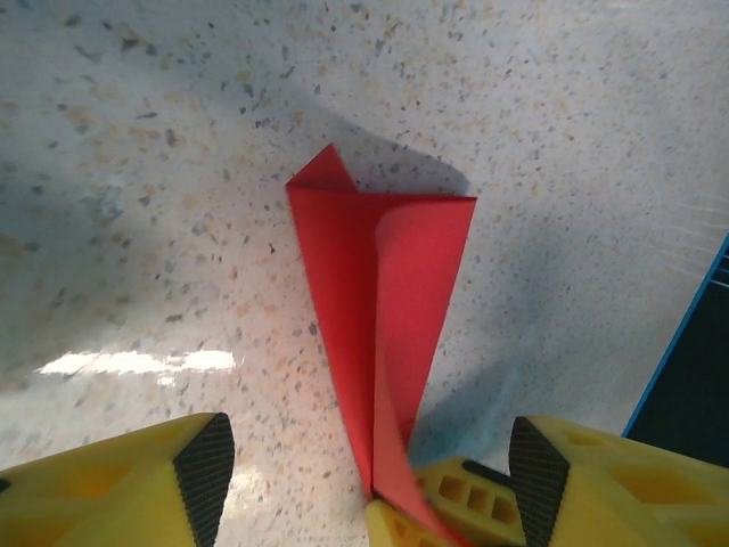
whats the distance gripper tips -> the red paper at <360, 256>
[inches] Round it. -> 2
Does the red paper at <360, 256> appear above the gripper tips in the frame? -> yes
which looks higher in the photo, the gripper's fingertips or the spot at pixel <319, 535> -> the gripper's fingertips
